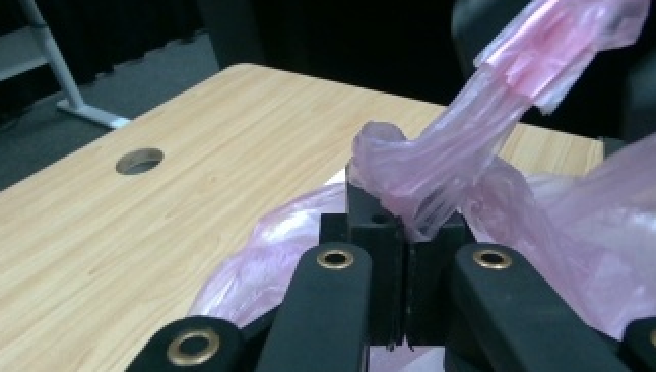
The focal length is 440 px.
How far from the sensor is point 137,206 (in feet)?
1.377

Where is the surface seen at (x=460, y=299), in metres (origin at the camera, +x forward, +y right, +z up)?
(0.074, 0.022, -0.019)

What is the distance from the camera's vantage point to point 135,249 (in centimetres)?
37.4

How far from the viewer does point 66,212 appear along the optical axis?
1.384 feet

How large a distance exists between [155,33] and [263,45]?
4.263 feet

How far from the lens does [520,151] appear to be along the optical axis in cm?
43.8

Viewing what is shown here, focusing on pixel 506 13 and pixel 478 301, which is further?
pixel 506 13

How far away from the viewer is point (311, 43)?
131.3 cm

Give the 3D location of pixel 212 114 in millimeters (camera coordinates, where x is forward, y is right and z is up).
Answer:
(549, -141, 87)

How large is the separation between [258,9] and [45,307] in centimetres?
124.9

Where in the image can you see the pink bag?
(409, 179)

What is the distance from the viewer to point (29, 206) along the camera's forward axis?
434 mm

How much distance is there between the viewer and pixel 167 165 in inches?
18.44

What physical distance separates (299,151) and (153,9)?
2318 millimetres

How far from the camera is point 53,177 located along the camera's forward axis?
46.8 centimetres

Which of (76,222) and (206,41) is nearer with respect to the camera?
(76,222)

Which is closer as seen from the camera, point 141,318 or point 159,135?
point 141,318

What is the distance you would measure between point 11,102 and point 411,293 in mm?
2408
